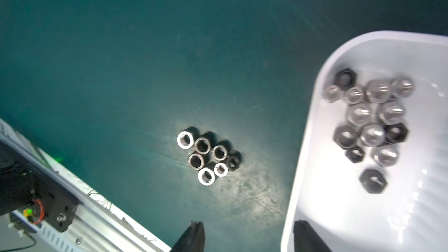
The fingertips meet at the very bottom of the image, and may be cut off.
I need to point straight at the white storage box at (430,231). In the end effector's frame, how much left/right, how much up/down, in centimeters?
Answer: Right: 21 centimeters and down: 9 centimeters
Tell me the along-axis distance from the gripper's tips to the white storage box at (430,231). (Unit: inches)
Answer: Roughly 3 inches
